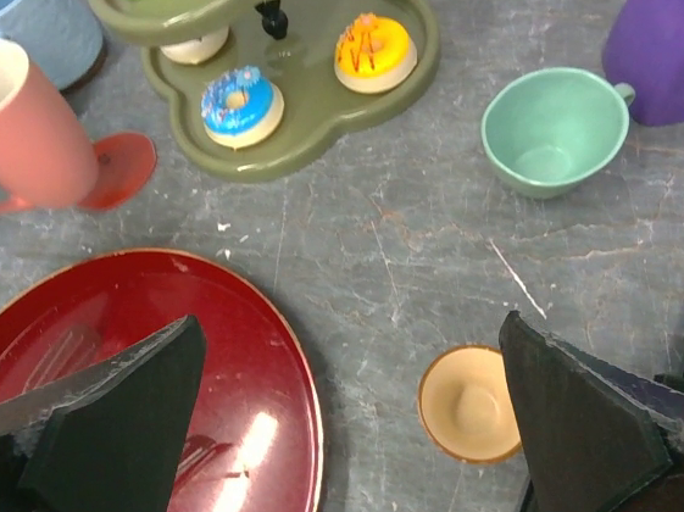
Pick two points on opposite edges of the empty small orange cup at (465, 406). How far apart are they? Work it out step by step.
Actual size ≈ 6.3 cm
Endpoints: (452, 348), (478, 464)
Apparent size = √((478 − 452)² + (464 − 348)²) = 119 px
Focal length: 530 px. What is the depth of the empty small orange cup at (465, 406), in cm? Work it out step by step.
Distance from the camera = focal length × actual size / apparent size = 530 × 6.3 / 119 = 28.1 cm
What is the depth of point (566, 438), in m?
0.103
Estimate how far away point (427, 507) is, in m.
0.323
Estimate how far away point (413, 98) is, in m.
0.435
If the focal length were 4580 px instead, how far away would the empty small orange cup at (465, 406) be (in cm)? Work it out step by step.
Distance from the camera = focal length × actual size / apparent size = 4580 × 6.3 / 119 = 242.5 cm
